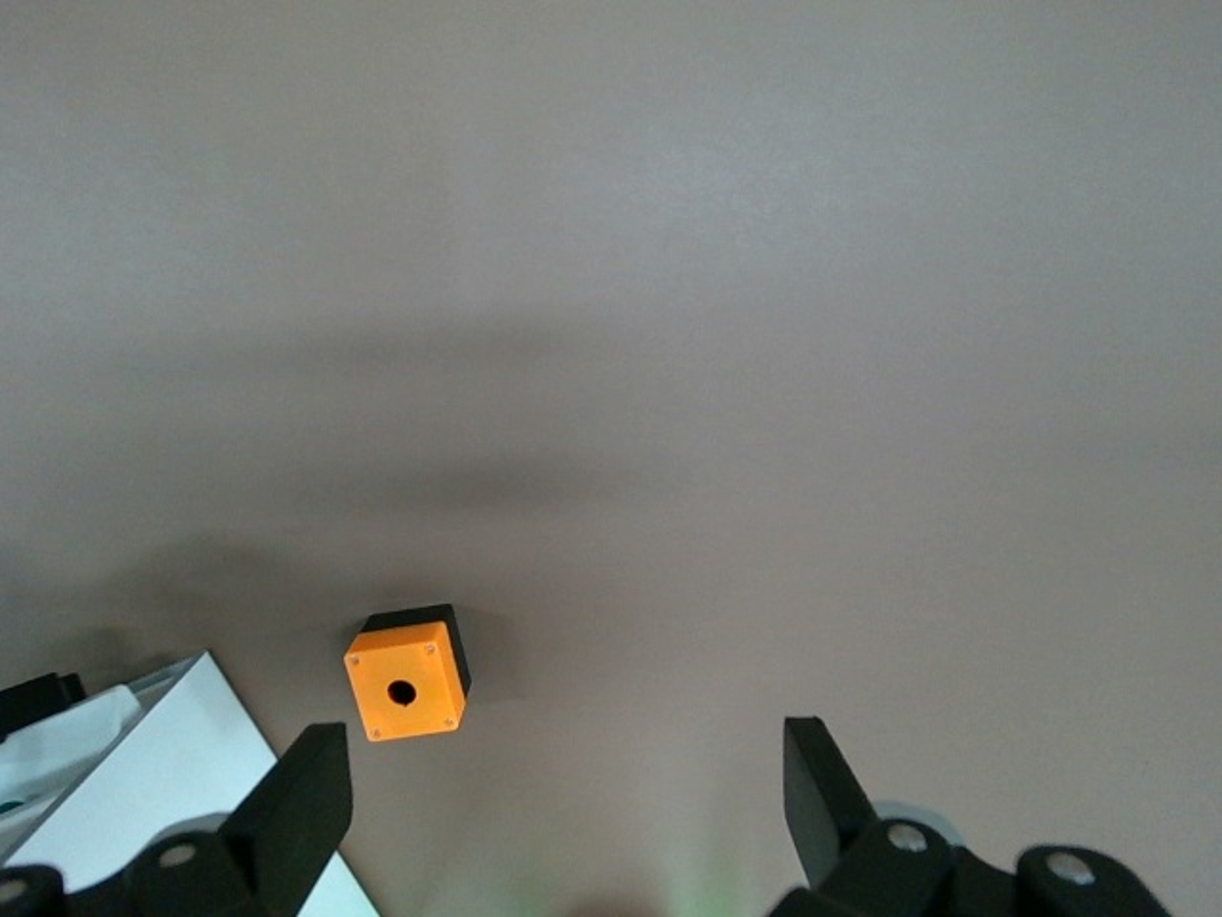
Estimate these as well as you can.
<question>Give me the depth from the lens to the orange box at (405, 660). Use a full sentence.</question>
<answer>The distance between the lens and the orange box at (405, 660) is 54.9 centimeters.</answer>
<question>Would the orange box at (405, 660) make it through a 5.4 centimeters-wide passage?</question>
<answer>nope</answer>
